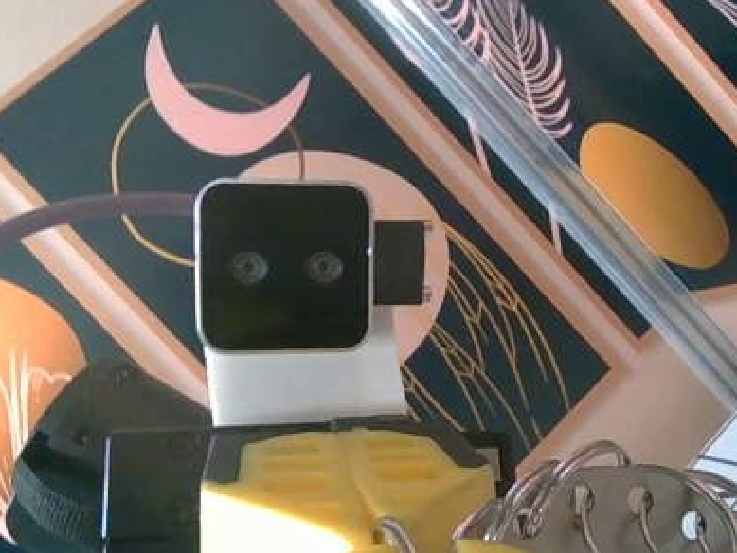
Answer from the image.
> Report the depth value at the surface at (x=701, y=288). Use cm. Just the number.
75.1
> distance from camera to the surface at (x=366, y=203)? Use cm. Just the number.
18.6
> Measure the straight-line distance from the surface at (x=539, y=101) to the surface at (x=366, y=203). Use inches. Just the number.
23.8
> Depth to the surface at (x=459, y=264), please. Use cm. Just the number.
78.7
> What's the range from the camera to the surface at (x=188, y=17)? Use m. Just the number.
0.780
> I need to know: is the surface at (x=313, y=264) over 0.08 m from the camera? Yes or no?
Yes
